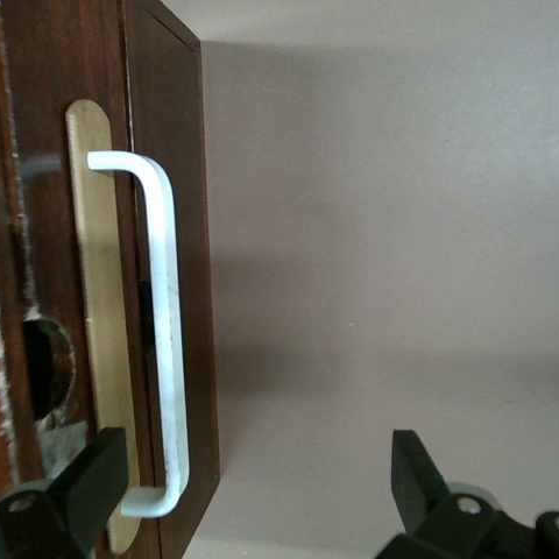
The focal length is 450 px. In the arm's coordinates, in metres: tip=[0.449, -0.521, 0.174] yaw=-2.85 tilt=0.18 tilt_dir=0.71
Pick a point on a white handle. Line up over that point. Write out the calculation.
White handle: at (142, 501)
Where the gripper would land: (313, 327)
Error right in the image: about -0.065 m
Error up in the image: about -0.047 m
Image right, in the arm's axes = (cos(yaw), sin(yaw)) = (cos(-2.85), sin(-2.85)) = (-0.958, -0.287)
Image up, in the arm's axes = (-sin(yaw), cos(yaw)) = (0.287, -0.958)
Move = error right * image right + error up * image up = -0.065 * (-0.958, -0.287) + (-0.047) * (0.287, -0.958) = (0.049, 0.064) m
Goal = tip + move = (0.449, -0.521) + (0.049, 0.064) = (0.498, -0.457) m
Length of the move = sqrt(0.049^2 + 0.064^2) = 0.081 m
Lined up before the move (within 0.02 m)? 0.081 >= 0.02, so no
